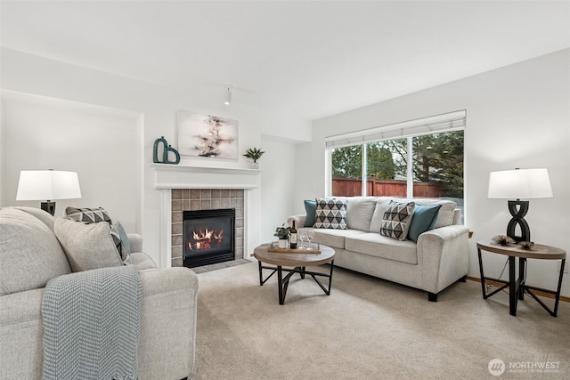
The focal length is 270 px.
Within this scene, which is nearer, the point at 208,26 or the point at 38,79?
the point at 208,26

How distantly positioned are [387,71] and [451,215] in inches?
71.4

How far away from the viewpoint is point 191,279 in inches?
54.7

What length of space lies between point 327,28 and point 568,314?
10.5ft

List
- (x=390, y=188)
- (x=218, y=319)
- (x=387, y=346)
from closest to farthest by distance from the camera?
(x=387, y=346) → (x=218, y=319) → (x=390, y=188)

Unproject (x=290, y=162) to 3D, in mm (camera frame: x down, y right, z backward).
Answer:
(-565, 119, -5516)

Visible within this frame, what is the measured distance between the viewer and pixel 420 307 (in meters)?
2.46

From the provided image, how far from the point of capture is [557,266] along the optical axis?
2.69 meters

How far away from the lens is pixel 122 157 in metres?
3.59

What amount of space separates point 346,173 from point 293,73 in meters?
2.28

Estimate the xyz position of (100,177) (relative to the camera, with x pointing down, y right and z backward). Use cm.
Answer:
(-16, -235, -343)

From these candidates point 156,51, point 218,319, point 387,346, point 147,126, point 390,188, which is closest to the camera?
point 387,346

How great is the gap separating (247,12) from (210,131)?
82.8 inches

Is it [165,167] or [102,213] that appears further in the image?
[165,167]

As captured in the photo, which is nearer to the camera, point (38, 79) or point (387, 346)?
point (387, 346)

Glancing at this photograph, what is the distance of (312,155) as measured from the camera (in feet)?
17.3

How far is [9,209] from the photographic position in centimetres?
162

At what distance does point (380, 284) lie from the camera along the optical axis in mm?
3053

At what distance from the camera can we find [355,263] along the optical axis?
3.27 m

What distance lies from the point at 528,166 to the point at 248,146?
11.6ft

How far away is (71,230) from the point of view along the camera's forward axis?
4.60ft

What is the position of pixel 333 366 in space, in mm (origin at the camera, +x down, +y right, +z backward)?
(1069, 294, -1633)

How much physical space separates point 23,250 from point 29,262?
0.19 ft
